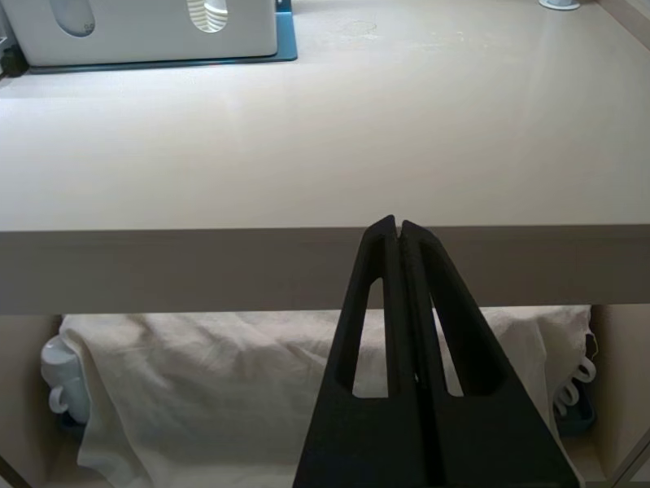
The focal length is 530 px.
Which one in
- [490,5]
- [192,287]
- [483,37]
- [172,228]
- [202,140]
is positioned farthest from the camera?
[490,5]

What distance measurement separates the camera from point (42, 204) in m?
0.419

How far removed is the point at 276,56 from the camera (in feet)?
2.017

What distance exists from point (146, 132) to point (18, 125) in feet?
0.416

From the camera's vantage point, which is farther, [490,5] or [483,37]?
[490,5]

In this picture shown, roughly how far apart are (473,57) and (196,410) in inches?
22.87

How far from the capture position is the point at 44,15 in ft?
1.856

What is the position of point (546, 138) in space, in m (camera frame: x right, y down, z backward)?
(0.202, -0.096, -0.475)

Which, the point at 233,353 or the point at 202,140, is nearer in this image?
the point at 202,140

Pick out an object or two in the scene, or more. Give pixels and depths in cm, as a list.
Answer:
- smooth beige counter (320, 138): 48.3 cm

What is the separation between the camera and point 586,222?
387 millimetres

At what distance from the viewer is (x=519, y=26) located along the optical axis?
683mm

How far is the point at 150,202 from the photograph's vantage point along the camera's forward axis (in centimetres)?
41.7

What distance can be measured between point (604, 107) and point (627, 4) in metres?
0.266

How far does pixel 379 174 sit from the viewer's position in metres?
0.439

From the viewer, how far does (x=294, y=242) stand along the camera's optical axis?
0.398 metres

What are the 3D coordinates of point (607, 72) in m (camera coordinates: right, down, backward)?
(0.313, -0.190, -0.576)

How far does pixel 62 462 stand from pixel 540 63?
82.3 cm
